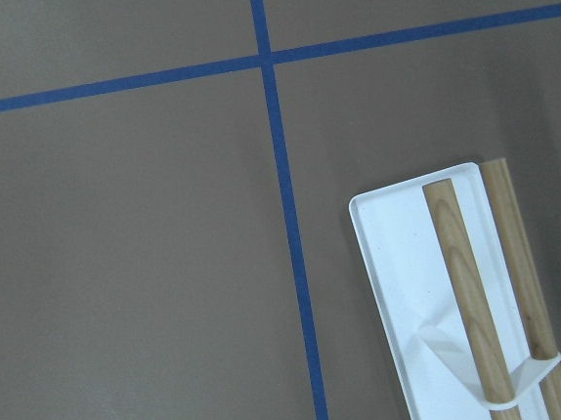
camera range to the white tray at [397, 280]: 36.4cm.
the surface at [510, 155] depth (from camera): 35.8cm.
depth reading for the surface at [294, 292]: 37.0cm.
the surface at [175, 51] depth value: 36.8cm.
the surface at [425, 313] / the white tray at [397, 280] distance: 3.4cm.
